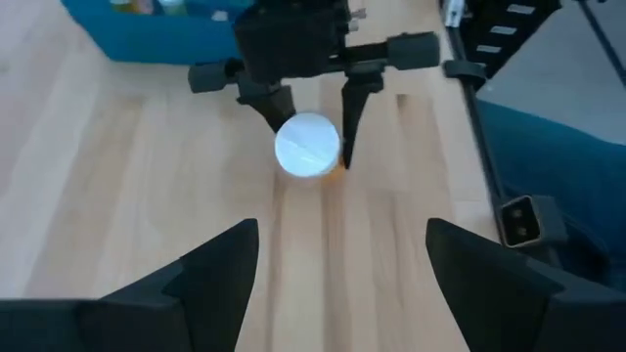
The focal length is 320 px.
Operator: If someone looks at this photo as it is, which side, left or right, should they search for the blue bin near (190, 39)?
[A] left
[B] right
Robot: [A] left
Operator: If I push the blue bin near (190, 39) from its right side, will it move toward the centre or away from the centre of the photo?
[A] toward the centre
[B] away from the centre
Robot: [B] away from the centre
